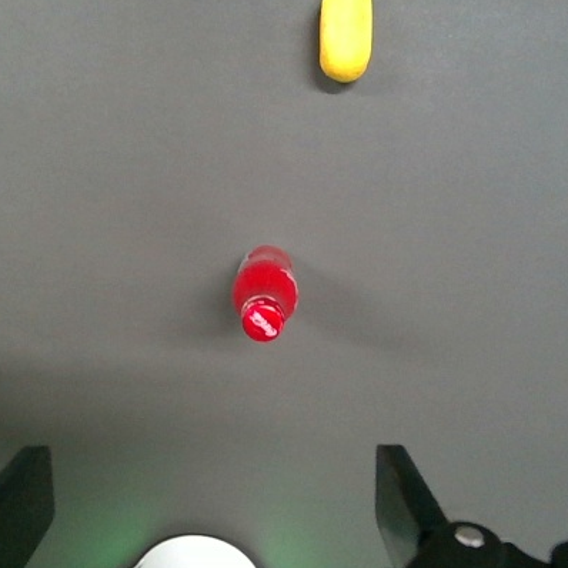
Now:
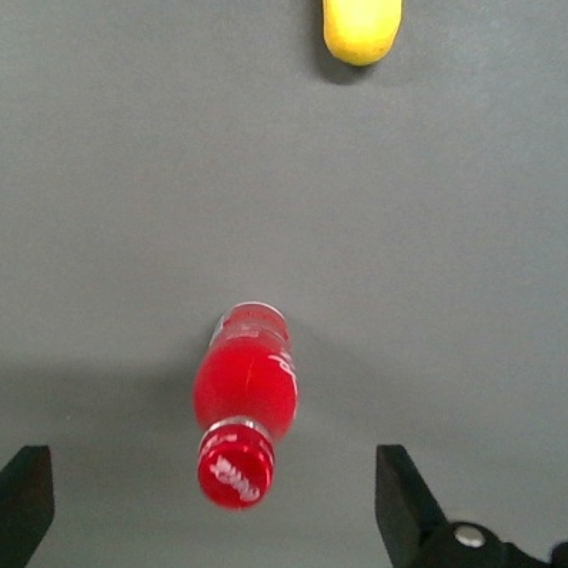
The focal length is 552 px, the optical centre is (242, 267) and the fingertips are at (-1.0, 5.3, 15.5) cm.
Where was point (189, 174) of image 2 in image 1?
[224, 154]
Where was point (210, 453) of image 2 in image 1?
[249, 310]
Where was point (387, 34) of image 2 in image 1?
[362, 63]
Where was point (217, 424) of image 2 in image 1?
[252, 298]
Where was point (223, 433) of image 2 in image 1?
[256, 301]
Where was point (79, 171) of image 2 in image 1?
[147, 151]
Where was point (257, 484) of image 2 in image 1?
[275, 328]
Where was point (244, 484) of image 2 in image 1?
[268, 327]
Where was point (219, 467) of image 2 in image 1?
[254, 316]
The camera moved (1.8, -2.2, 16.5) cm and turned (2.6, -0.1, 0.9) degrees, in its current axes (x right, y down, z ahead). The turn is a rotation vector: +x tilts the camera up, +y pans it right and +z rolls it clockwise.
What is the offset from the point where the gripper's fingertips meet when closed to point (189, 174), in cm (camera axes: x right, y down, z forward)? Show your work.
Match in image 1: (224, 154)
Lens distortion: small
Corrected for the turn = (224, 154) rotated by (-2.6, 0.1, -0.9) degrees = (224, 180)
Disparity in x = 224 - 189 = 35 px
Pixels from centre = 224 - 242 = -18 px
Depth = (focal length · move right - pixels from centre · move ahead) / disparity = (552 · 1.8 - (-18) · 16.5) / 35 = (993.6 - (-297)) / 35 = 1290.6 / 35 = 36.9 cm
Right of the camera = (x - centre x) · depth / focal length = (189 - 242) · 36.9 / 552 = -3.5 cm
Down from the camera = (y - centre y) · depth / focal length = (174 - 267) · 36.9 / 552 = -6.2 cm
From the fingertips = (right, down, depth) - fingertips = (-3.5, -6.2, 36.9) - (-1.0, 5.3, 15.5) = (-2.5, -11.5, 21.4) cm
Between the fingers? no
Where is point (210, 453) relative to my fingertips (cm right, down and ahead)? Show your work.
Match in image 1: (249, 310)
Lens distortion: small
Corrected for the turn = (249, 310) rotated by (-2.6, 0.1, -0.9) degrees = (251, 335)
Disparity in y = 335 - 453 = -118 px
Pixels from centre = 335 - 267 = 68 px
Depth = (focal length · move down - pixels from centre · move ahead) / disparity = (552 · (-2.2) - 68 · 16.5) / (-118) = (-1214.4 - 1122) / (-118) = -2336.4 / (-118) = 19.8 cm
Right of the camera = (x - centre x) · depth / focal length = (210 - 242) · 19.8 / 552 = -1.1 cm
Down from the camera = (y - centre y) · depth / focal length = (453 - 267) · 19.8 / 552 = 6.7 cm
From the fingertips = (right, down, depth) - fingertips = (-1.1, 6.7, 19.8) - (-1.0, 5.3, 15.5) = (-0.1, 1.4, 4.3) cm
Between the fingers? no
